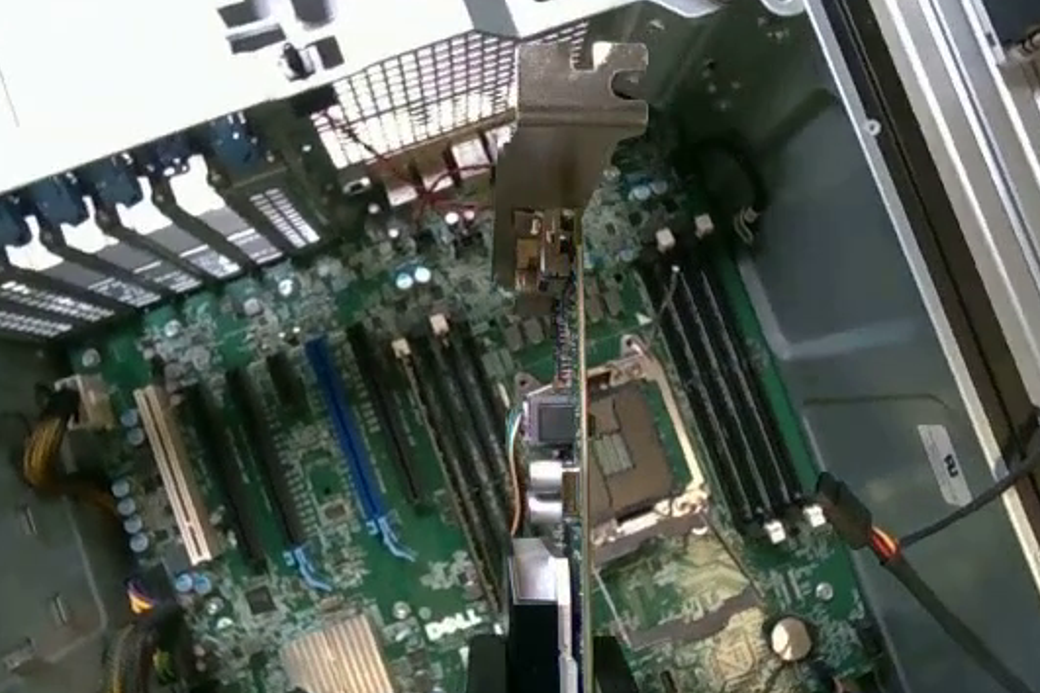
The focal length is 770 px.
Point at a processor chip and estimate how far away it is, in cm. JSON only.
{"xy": [631, 474], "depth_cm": 37.3}
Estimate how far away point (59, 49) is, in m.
0.409
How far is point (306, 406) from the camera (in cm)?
37.4
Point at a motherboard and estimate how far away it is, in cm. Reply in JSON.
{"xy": [308, 455], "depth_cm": 37.2}
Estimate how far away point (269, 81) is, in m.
0.230
